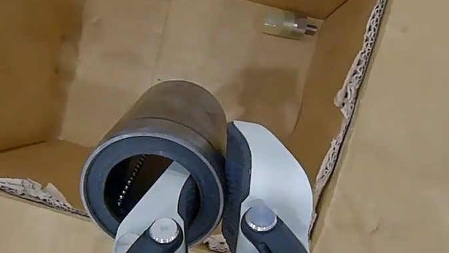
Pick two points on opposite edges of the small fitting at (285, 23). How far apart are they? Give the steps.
Physical span: about 6.0 cm
Edges: (264, 19), (317, 30)
Span in pixels = sqrt((317 - 264)^2 + (30 - 19)^2) = 54 px
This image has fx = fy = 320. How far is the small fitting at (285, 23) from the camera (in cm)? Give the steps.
Distance from the camera = focal length * physical span / span in pixels = 320 * 6.0 / 54 = 35.6 cm
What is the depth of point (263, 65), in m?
0.370
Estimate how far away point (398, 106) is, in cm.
21.0
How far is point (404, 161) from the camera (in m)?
0.208
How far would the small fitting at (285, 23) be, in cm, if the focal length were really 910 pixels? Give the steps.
Distance from the camera = focal length * physical span / span in pixels = 910 * 6.0 / 54 = 101.1 cm
